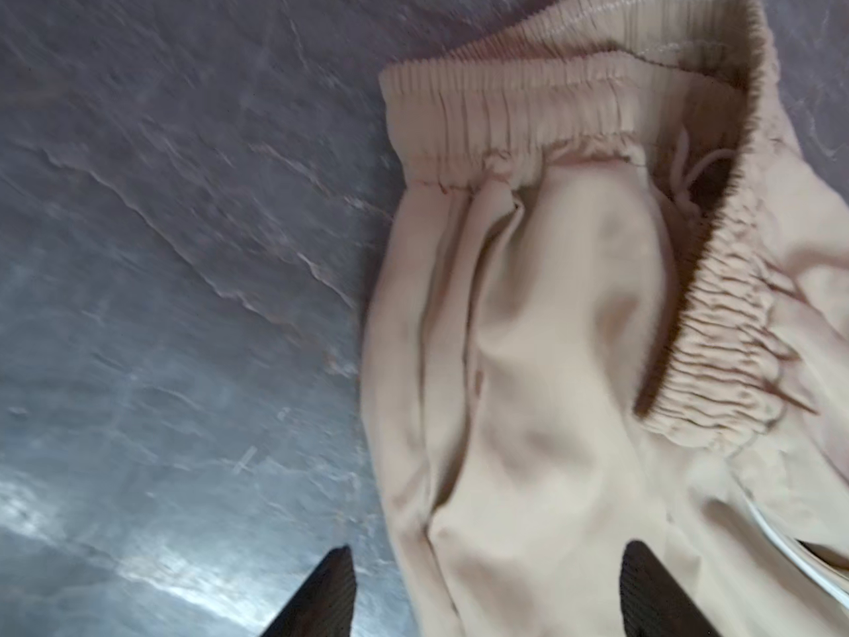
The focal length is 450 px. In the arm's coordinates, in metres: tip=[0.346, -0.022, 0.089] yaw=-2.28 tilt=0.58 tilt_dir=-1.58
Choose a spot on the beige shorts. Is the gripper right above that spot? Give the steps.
Beige shorts: at (626, 368)
Spot straight below the gripper: (394, 452)
Offset right in the image ≈ 0.082 m
Offset up in the image ≈ 0.024 m
Image right, in the arm's axes = (cos(yaw), sin(yaw)) = (cos(-2.28), sin(-2.28)) = (-0.651, -0.759)
Image up, in the arm's axes = (-sin(yaw), cos(yaw)) = (0.759, -0.651)
Move = offset right × image right + offset up × image up = 0.082 × (-0.651, -0.759) + 0.024 × (0.759, -0.651) = (-0.035, -0.078) m
Goal = tip + move = (0.346, -0.022) + (-0.035, -0.078) = (0.311, -0.100) m
Length of the move = √((-0.035)² + (-0.078)²) = 0.085 m
Lined up (within 0.02 m)? 0.085 ≥ 0.02, so no
